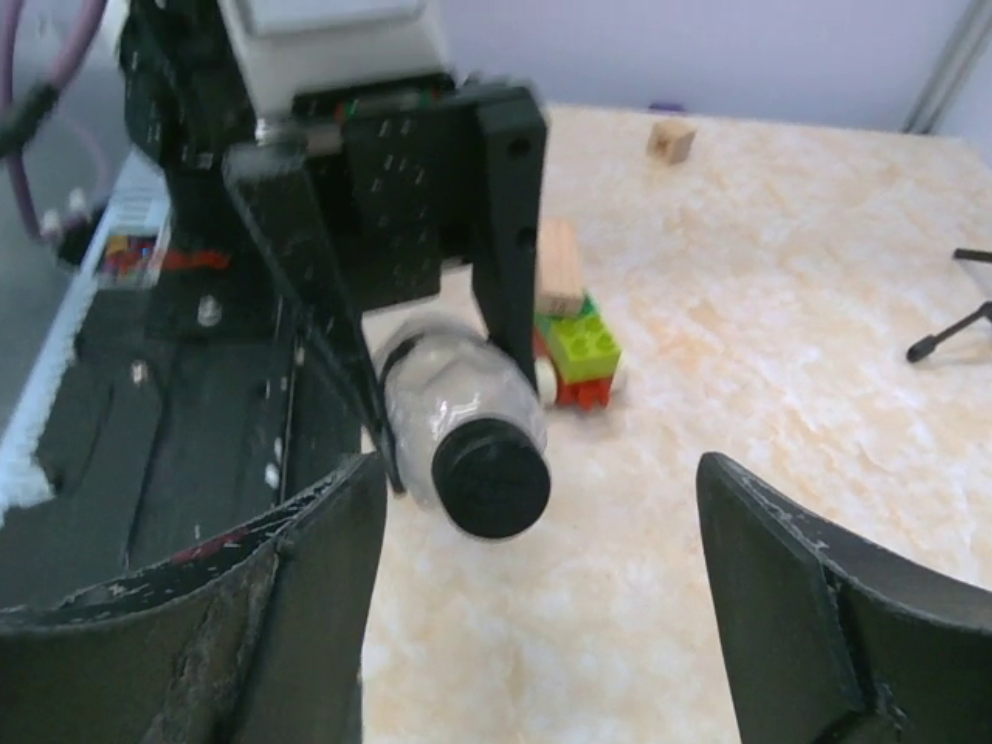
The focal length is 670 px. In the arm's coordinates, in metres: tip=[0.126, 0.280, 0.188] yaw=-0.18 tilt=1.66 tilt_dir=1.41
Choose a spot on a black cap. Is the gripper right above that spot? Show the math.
Black cap: at (490, 478)
Going straight down, the gripper lands at: (462, 733)
Error right in the image ~ -0.011 m, after correcting for the viewing angle (in raw pixels, the point is right of the landing spot)
Error up in the image ~ 0.013 m
Image right, in the arm's axes = (cos(yaw), sin(yaw)) = (cos(-0.18), sin(-0.18)) = (0.984, -0.179)
Image up, in the arm's axes = (-sin(yaw), cos(yaw)) = (0.179, 0.984)
Move = error right * image right + error up * image up = -0.011 * (0.984, -0.179) + 0.013 * (0.179, 0.984) = (-0.008, 0.015) m
Goal = tip + move = (0.126, 0.280) + (-0.008, 0.015) = (0.118, 0.295) m
Length of the move = sqrt((-0.008)**2 + 0.015**2) = 0.017 m
Lined up (within 0.02 m)? 0.017 < 0.02, so yes
